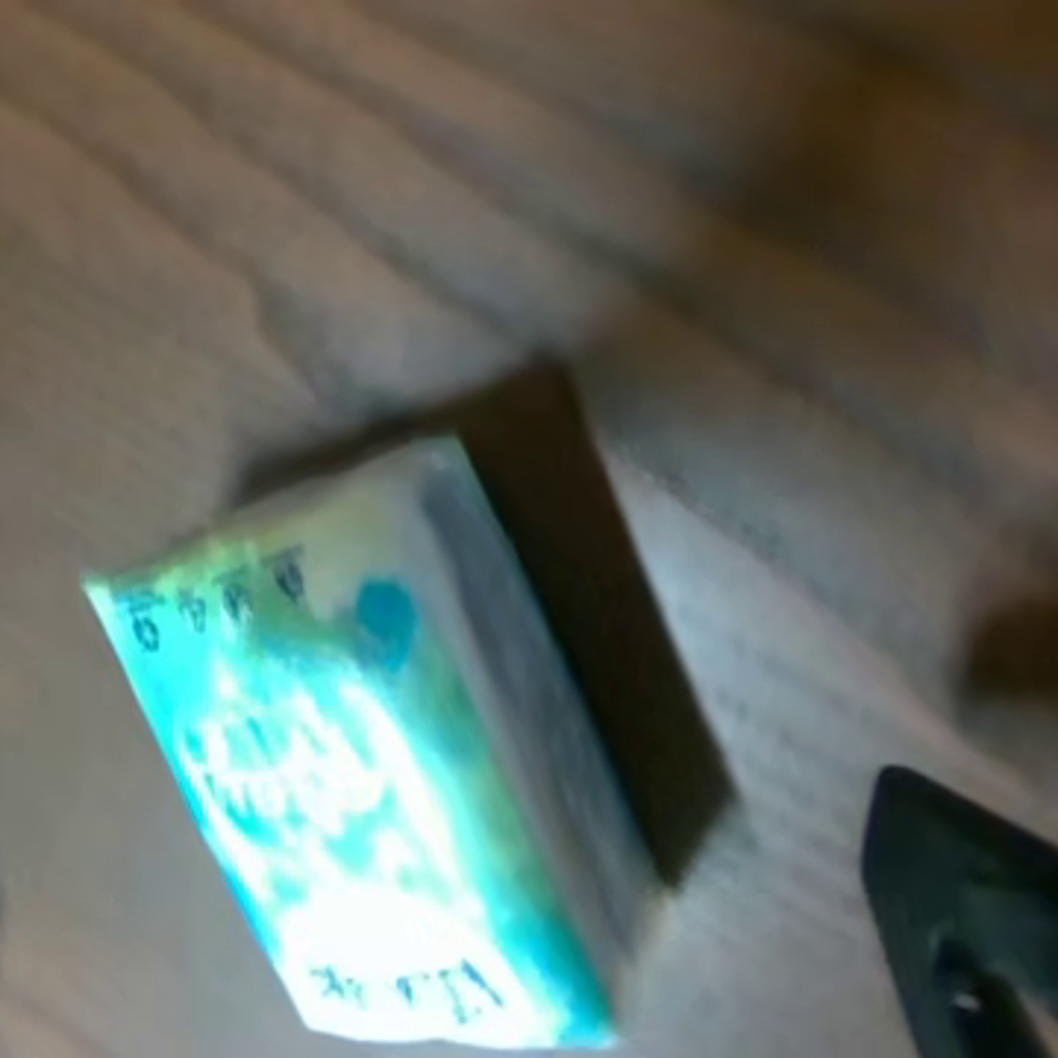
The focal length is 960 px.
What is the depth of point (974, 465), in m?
0.096
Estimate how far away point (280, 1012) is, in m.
0.193
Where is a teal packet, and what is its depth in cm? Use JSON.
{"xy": [333, 642], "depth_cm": 10.7}
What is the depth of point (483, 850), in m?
0.108
